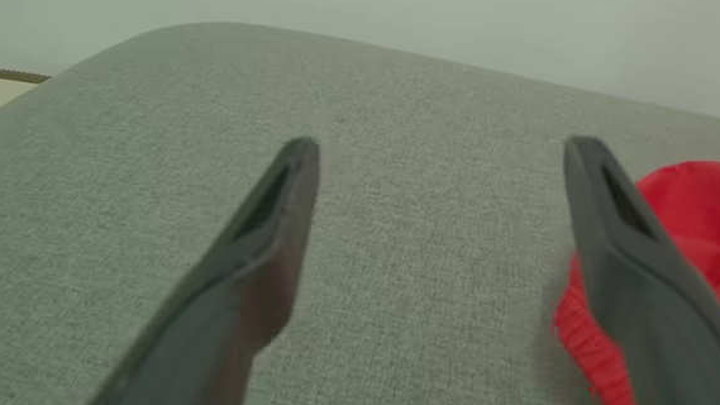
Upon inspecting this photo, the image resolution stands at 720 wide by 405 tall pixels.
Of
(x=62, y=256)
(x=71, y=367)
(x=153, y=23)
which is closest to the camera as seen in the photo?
(x=71, y=367)

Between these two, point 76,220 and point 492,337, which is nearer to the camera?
point 492,337

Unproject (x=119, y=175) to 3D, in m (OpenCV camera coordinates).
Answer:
(-0.115, -0.014, 0.313)

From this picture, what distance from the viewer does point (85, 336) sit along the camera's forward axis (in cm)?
24.1

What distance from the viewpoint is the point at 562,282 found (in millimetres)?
263

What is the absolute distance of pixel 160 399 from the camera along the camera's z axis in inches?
2.68

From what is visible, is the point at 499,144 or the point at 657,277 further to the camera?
the point at 499,144

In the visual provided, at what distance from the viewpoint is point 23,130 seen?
35.3 cm

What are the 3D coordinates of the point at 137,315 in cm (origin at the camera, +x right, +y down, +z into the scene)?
(-8.1, 4.0, 24.7)

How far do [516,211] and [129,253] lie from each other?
0.564 feet

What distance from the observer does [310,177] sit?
0.105 metres

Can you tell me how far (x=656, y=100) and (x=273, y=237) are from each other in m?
0.595

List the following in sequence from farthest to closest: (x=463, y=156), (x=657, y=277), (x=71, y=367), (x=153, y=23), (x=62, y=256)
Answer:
(x=153, y=23)
(x=463, y=156)
(x=62, y=256)
(x=71, y=367)
(x=657, y=277)

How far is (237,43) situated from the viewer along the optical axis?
46.2 centimetres

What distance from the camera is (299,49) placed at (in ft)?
1.498

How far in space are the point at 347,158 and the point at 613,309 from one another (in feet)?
0.820

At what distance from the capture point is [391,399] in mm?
225

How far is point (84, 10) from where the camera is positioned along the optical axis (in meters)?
0.698

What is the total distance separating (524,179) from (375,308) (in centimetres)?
11.8

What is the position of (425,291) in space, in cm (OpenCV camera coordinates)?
(2.7, 3.5, 25.8)

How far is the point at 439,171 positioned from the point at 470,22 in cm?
32.2

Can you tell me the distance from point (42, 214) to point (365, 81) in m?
0.203

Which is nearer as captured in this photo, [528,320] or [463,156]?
[528,320]
